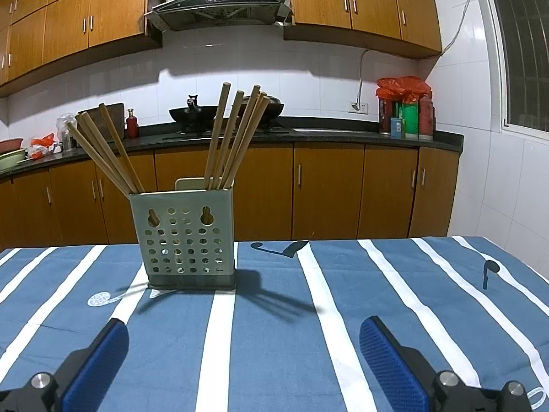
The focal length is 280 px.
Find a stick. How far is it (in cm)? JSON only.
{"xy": [222, 158], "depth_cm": 29.5}
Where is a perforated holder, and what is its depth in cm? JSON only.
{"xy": [184, 226], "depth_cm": 34.8}
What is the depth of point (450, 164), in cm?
142.5
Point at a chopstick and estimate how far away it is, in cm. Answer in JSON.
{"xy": [263, 102], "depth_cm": 25.0}
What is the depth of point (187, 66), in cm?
170.8
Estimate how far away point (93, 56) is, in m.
1.47
